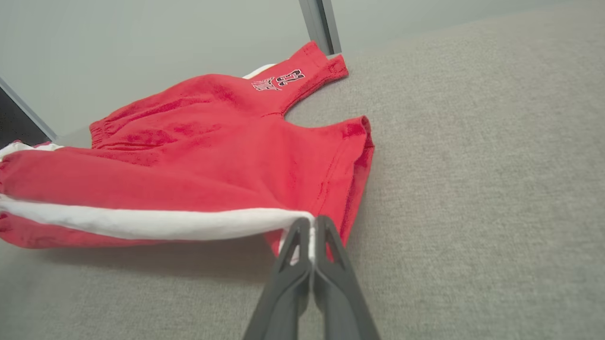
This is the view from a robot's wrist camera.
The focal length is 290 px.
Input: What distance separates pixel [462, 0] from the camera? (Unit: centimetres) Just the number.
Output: 61.4
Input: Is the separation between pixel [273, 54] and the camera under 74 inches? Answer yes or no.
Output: Yes.
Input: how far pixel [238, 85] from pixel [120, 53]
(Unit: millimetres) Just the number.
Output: 688
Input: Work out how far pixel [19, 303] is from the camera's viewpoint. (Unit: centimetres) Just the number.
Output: 21.6
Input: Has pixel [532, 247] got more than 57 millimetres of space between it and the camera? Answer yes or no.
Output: Yes.
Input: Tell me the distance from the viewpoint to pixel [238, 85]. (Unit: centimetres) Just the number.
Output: 32.8
